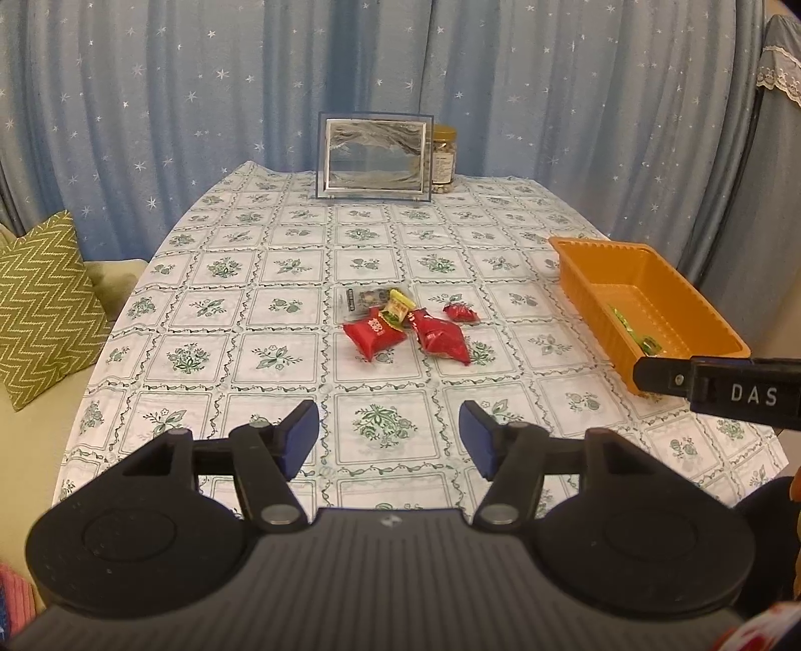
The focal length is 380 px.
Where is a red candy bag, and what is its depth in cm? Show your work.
Location: (371, 333)
Opposite edges: (365, 318), (385, 348)
Size in pixels = √((385 - 365)² + (348 - 318)²) = 36 px
Real size ≈ 3.6 cm
Depth = focal length × real size / size in pixels = 380 × 3.6 / 36 = 38.0 cm
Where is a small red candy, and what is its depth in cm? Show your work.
Location: (457, 310)
Opposite edges: (443, 311), (476, 313)
Size in pixels = √((476 - 443)² + (313 - 311)²) = 33 px
Real size ≈ 3.8 cm
Depth = focal length × real size / size in pixels = 380 × 3.8 / 33 = 43.8 cm
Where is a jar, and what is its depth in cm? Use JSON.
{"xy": [443, 138], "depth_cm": 70.0}
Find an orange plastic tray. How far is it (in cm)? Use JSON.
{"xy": [605, 274], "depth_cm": 50.5}
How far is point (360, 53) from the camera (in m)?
0.73
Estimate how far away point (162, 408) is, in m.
0.30
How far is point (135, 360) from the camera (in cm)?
33.9
